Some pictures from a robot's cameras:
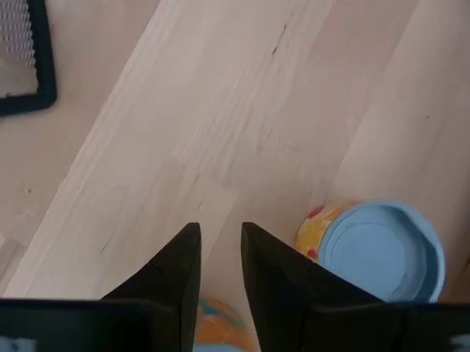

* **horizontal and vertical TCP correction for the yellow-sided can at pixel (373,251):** right by 8.5 cm, down by 3.5 cm
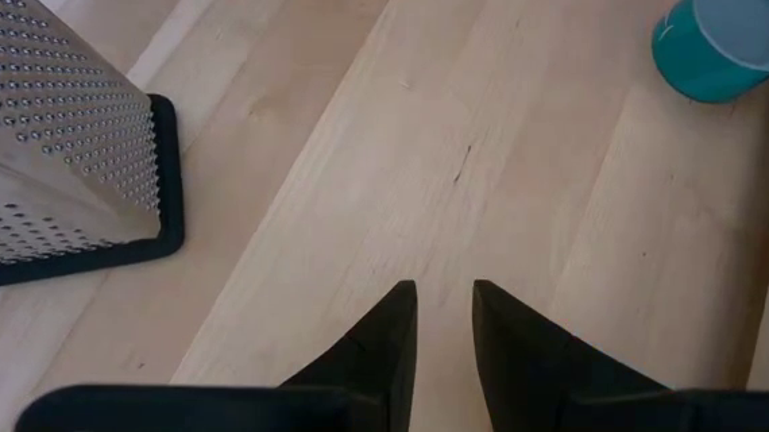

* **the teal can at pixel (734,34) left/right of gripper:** right
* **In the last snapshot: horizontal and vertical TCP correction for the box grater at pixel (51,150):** left by 11.2 cm, up by 3.1 cm
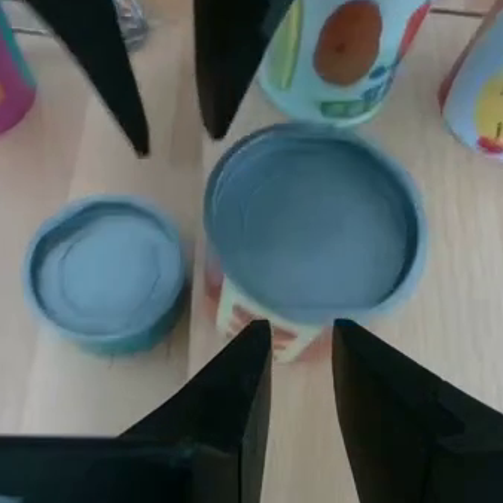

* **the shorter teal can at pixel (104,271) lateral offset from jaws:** left by 7.3 cm
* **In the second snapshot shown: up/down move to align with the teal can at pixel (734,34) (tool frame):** up by 6.9 cm
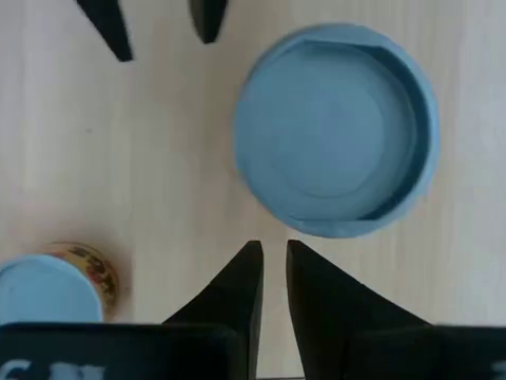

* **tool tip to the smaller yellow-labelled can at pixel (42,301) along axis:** 5.0 cm
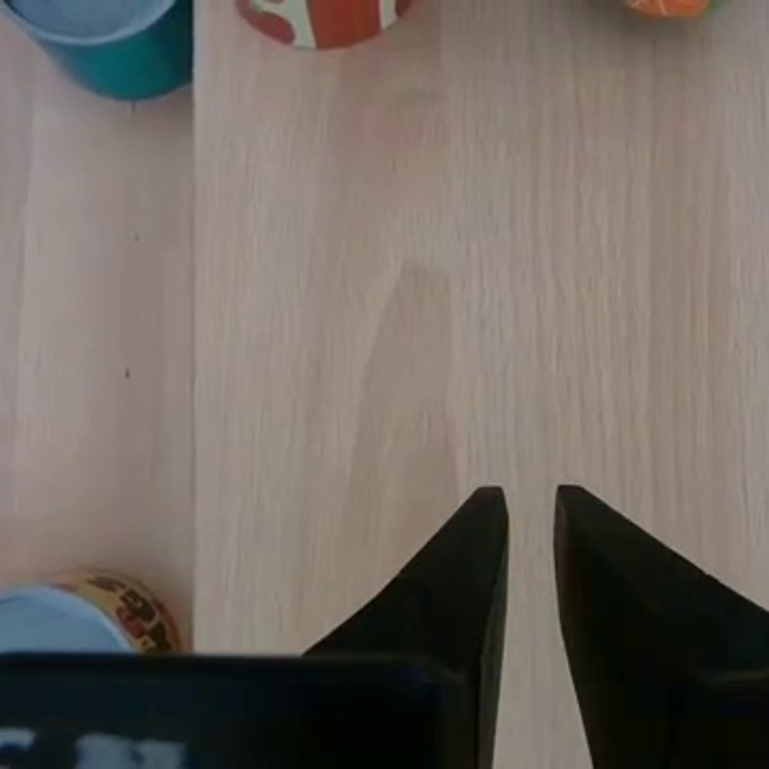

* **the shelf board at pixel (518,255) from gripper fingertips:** 10.7 cm
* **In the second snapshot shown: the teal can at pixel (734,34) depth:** 22.0 cm
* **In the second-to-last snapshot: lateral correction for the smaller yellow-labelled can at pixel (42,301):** left by 11.3 cm
